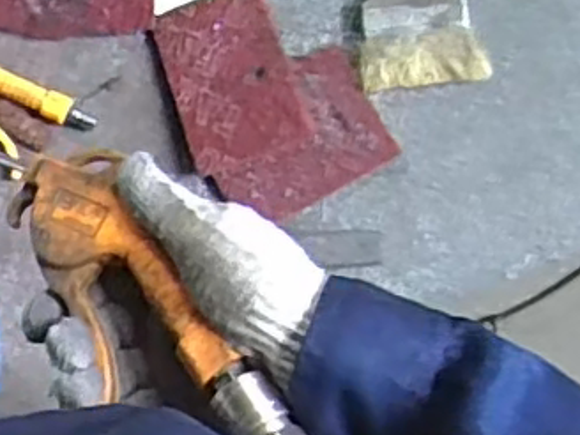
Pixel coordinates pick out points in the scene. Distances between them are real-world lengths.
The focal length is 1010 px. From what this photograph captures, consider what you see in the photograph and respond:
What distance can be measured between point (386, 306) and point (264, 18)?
1.810 feet

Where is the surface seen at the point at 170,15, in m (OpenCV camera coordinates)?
(-0.106, -0.179, 0.886)

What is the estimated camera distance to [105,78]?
890mm

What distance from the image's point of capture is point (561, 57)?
3.022 feet

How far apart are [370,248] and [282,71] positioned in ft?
0.564

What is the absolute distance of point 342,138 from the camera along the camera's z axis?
88.3 centimetres

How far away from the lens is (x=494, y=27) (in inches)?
36.27

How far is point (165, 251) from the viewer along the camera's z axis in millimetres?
400

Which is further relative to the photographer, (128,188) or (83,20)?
(83,20)

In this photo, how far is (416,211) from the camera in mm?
890

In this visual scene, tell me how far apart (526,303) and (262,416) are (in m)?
1.059

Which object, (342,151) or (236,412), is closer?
(236,412)

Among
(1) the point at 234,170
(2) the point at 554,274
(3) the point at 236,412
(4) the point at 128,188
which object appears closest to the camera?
(3) the point at 236,412

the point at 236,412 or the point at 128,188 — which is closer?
the point at 236,412

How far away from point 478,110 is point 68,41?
36.8cm

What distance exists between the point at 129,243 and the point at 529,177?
56.4cm

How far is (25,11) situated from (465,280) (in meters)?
0.452

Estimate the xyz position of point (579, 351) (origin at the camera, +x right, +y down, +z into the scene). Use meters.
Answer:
(0.383, 0.177, 1.387)

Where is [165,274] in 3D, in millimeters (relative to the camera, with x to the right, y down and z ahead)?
(-50, 23, 401)

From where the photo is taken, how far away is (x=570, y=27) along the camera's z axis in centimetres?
92.4

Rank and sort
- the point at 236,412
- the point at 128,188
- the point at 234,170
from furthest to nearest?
1. the point at 234,170
2. the point at 128,188
3. the point at 236,412

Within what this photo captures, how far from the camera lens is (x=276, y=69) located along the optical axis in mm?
883

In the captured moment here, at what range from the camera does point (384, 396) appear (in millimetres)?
364
